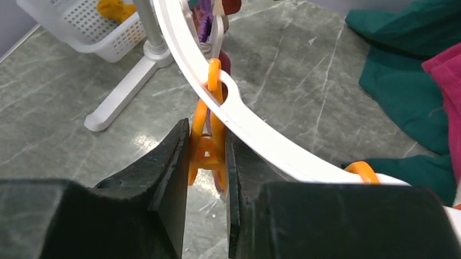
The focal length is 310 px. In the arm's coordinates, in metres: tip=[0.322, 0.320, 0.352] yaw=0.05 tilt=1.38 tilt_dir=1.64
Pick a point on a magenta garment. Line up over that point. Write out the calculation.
Magenta garment: at (444, 67)
Where the gripper would land: (207, 128)
Offset right in the image: about 0.249 m
Offset up in the image: about 0.137 m
Image right, in the arm's axes = (cos(yaw), sin(yaw)) = (cos(0.05), sin(0.05)) = (0.999, 0.050)
Image up, in the arm's axes = (-sin(yaw), cos(yaw)) = (-0.050, 0.999)
Move = offset right * image right + offset up * image up = 0.249 * (0.999, 0.050) + 0.137 * (-0.050, 0.999) = (0.242, 0.149) m
Target = tip + move = (0.322, 0.320) + (0.242, 0.149) = (0.564, 0.469) m
Distance to move = sqrt(0.242^2 + 0.149^2) = 0.284 m
Lined up before moving (within 0.02 m)? 0.284 >= 0.02, so no
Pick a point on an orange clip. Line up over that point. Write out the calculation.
Orange clip: at (206, 146)
Where the gripper would land: (207, 128)
Offset right in the image: about 0.003 m
Offset up in the image: about -0.015 m
Image right, in the arm's axes = (cos(yaw), sin(yaw)) = (cos(0.05), sin(0.05)) = (0.999, 0.050)
Image up, in the arm's axes = (-sin(yaw), cos(yaw)) = (-0.050, 0.999)
Move = offset right * image right + offset up * image up = 0.003 * (0.999, 0.050) + (-0.015) * (-0.050, 0.999) = (0.004, -0.015) m
Target = tip + move = (0.322, 0.320) + (0.004, -0.015) = (0.326, 0.305) m
Distance to move = sqrt(0.004^2 + (-0.015)^2) = 0.016 m
Lined up before moving (within 0.02 m)? 0.016 < 0.02, so yes
